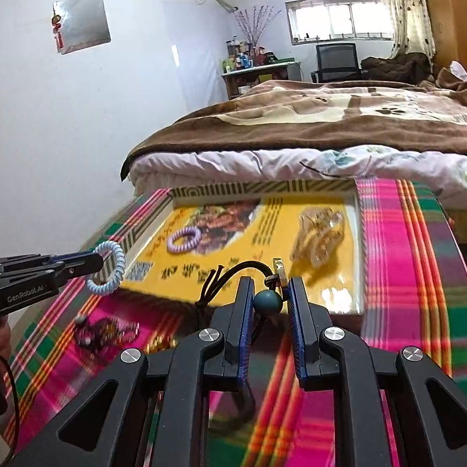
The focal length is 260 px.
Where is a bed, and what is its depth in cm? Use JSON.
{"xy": [354, 158], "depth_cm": 62.6}
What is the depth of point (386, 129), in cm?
77.1
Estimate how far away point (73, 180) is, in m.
1.131
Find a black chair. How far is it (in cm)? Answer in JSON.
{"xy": [337, 60], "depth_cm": 223.0}
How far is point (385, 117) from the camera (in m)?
0.857
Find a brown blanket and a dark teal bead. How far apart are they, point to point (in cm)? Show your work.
Brown blanket: at (354, 116), depth ≈ 92.2 cm
Dark teal bead: at (267, 302), depth ≈ 10.9 cm
Gap in the image plane ≈ 56.5 cm
Depth gap = 92.2 - 10.9 = 81.3 cm
Total distance = √(gap in the image plane² + depth gap²) = √(56.5² + 81.3²) = 99.0 cm
